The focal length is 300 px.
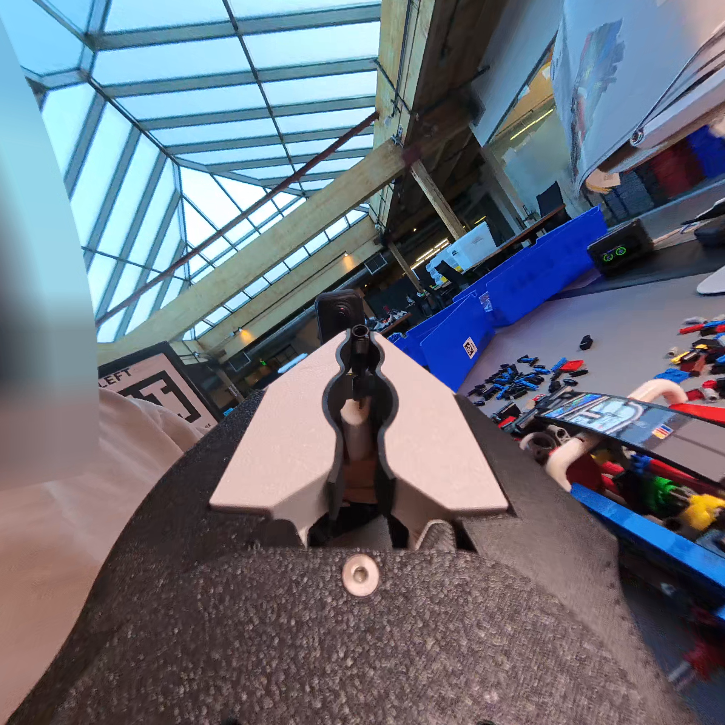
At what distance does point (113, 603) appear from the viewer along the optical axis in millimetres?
49

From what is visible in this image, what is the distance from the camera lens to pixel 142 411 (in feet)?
1.120

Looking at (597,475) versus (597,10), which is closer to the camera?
(597,475)

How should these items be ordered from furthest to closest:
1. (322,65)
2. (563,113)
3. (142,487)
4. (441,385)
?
(322,65) > (563,113) > (142,487) > (441,385)

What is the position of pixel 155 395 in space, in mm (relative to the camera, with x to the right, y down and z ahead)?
(-504, 80, 738)

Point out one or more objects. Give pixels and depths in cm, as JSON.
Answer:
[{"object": "thin black pin assembly", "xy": [360, 363], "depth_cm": 13.7}]

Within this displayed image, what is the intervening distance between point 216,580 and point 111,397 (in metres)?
0.370

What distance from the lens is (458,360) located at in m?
0.517

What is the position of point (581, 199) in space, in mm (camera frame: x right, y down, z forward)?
(3516, -2620, 4879)

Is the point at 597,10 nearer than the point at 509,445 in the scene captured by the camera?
No

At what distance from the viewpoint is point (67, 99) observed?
11.825ft

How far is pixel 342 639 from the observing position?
43mm

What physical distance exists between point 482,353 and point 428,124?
5.842 metres

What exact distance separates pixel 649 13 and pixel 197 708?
46.4 cm

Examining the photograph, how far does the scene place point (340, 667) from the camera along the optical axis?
4.1 centimetres

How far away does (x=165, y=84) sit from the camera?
404.1cm

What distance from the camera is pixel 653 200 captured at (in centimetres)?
399.2

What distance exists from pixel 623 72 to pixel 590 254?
316 millimetres
